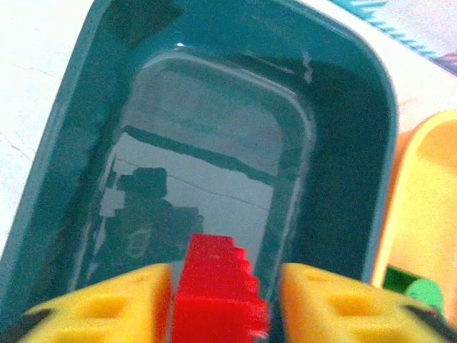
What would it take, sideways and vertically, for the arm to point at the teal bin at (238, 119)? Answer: Right by 0.4 inches and up by 0.8 inches.
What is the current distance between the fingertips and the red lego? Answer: About 0.9 inches.
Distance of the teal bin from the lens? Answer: About 7.8 inches.
